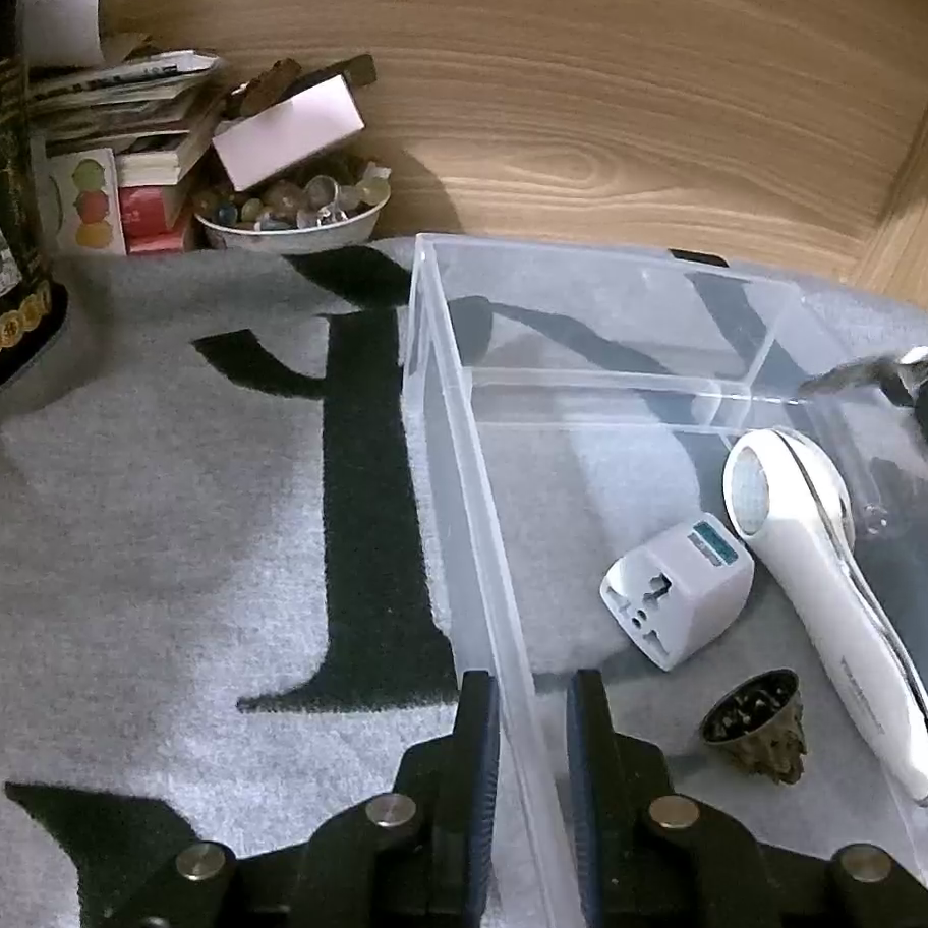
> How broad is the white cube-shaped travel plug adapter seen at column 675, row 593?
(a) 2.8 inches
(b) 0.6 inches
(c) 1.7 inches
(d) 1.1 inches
(c)
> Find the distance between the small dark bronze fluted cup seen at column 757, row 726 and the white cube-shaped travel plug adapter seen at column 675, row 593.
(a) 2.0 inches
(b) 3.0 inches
(a)
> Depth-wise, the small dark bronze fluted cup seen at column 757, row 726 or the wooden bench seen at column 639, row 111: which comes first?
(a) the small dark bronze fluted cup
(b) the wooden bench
(a)
